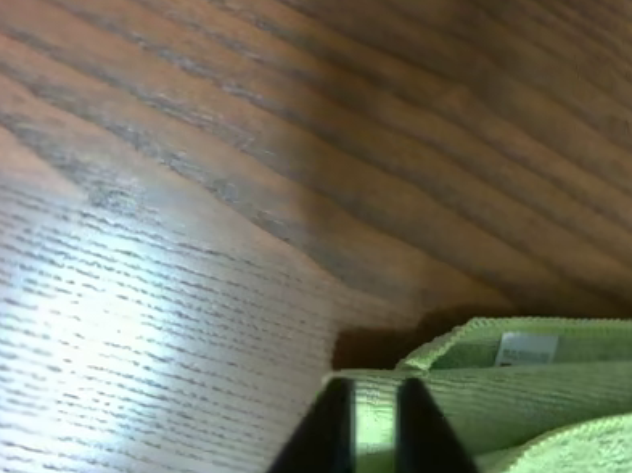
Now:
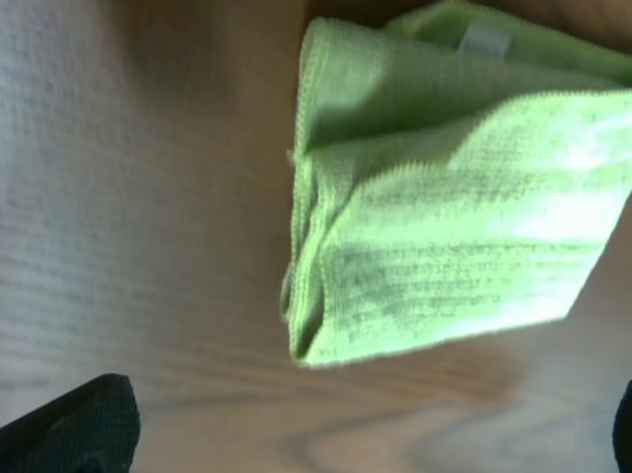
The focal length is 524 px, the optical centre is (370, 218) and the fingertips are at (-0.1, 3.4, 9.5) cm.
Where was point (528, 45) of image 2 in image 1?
[581, 342]
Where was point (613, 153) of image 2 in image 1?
out of view
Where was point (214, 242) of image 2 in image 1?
out of view
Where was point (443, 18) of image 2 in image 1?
[463, 343]
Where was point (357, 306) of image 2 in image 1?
out of view
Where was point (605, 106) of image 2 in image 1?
out of view
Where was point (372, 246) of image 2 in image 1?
out of view
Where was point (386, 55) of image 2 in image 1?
[399, 397]
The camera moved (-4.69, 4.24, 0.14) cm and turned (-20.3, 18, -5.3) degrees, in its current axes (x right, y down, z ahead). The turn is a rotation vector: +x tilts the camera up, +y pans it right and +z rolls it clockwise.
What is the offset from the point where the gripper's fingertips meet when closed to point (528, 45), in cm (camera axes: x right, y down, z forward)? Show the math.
In image 1: (581, 342)
Lens distortion: small
Without the rotation = (581, 342) rotated by (20.3, -18, 5.3) degrees = (399, 161)
Shift in x = 399 - 528 = -129 px
Pixels from centre = 399 - 370 = 29 px
Depth = (focal length · move right - pixels from centre · move ahead) / shift = (524 · (-4.69) - 29 · 0.14) / (-129) = (-2457.56 - 4.06) / (-129) = -2461.62 / (-129) = 19.1 cm
Right of the camera = (x - centre x) · depth / focal length = (528 - 370) · 19.1 / 524 = 5.8 cm
Down from the camera = (y - centre y) · depth / focal length = (45 - 218) · 19.1 / 524 = -6.3 cm
Offset = (right, down, depth) - fingertips = (5.8, -6.3, 19.1) - (-0.1, 3.4, 9.5) = (5.9, -9.7, 9.6) cm
Would closing now pinch that exact spot? no
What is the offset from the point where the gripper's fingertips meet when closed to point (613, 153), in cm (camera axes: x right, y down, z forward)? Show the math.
In image 1: out of view, so can't triangulate
Estimated depth ≈ 19.6 cm
Right of the camera = (x - centre x) · depth / focal length = (613 - 370) · 19.6 / 524 = 9.1 cm
Down from the camera = (y - centre y) · depth / focal length = (153 - 218) · 19.6 / 524 = -2.4 cm
Offset = (right, down, depth) - fingertips = (9.1, -2.4, 19.6) - (-0.1, 3.4, 9.5) = (9.2, -5.8, 10.1) cm
Would closing now pinch that exact spot? no
